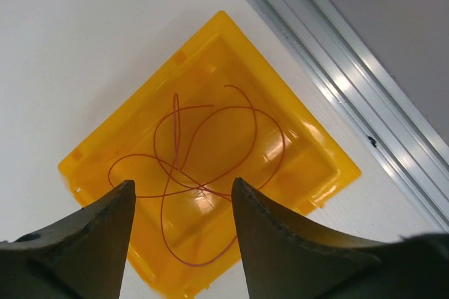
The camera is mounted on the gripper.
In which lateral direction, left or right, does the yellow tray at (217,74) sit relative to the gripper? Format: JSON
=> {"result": "right"}
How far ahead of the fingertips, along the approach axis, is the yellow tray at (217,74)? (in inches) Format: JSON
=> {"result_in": 4.4}
